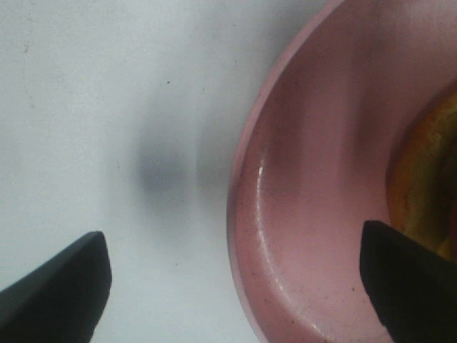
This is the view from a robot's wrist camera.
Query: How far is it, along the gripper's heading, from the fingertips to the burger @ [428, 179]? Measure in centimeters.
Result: 3.2 centimetres.
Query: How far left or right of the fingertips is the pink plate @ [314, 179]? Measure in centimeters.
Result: Right 3.7 centimetres.
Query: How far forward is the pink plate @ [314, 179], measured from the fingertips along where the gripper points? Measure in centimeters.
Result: 3.6 centimetres.
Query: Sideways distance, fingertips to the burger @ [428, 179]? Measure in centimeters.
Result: Right 8.2 centimetres.
